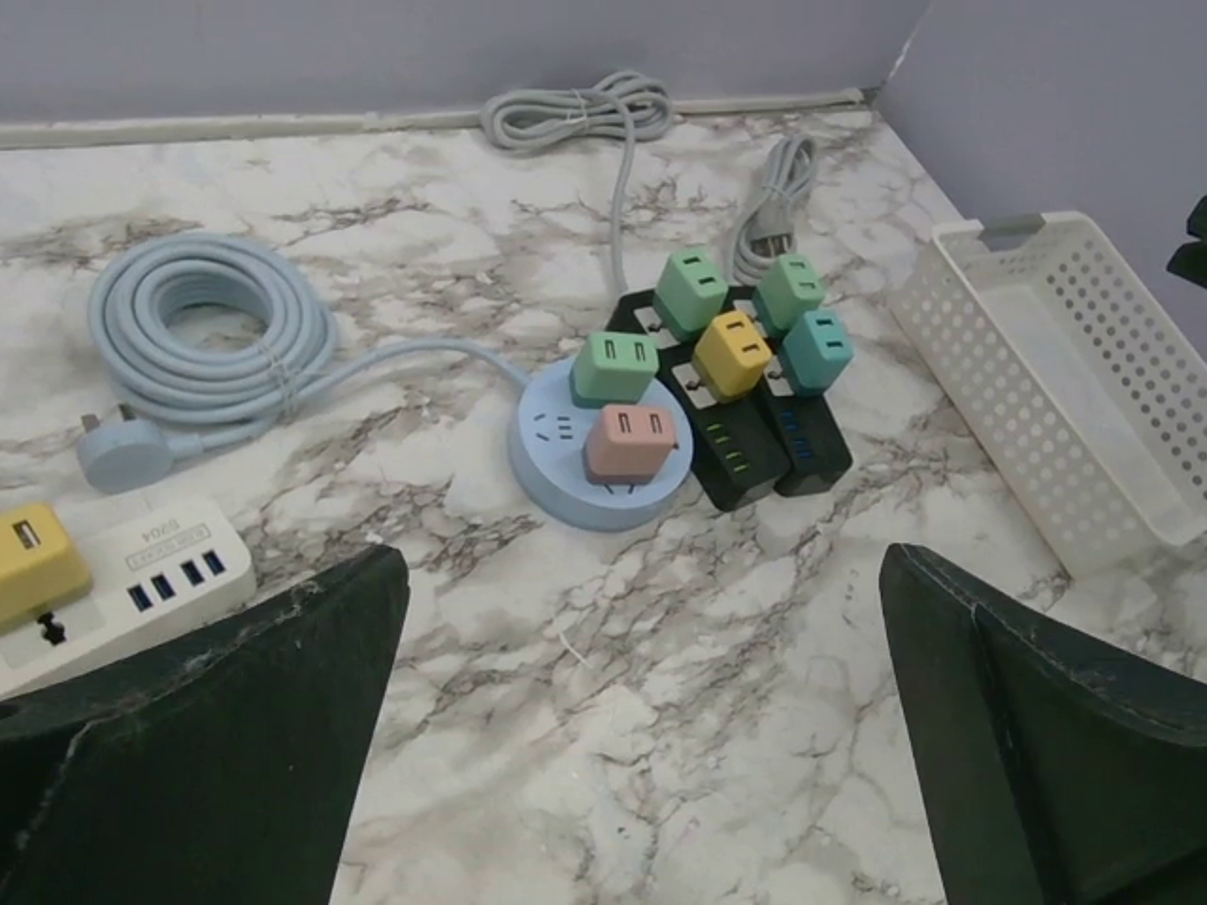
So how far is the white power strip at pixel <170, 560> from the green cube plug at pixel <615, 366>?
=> Approximately 23.4 centimeters
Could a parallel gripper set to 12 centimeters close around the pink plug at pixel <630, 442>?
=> Yes
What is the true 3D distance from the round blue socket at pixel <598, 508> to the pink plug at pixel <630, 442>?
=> Approximately 5.0 centimeters
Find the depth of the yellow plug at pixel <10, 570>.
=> Approximately 29.8 centimeters
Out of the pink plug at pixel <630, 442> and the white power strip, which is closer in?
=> The white power strip
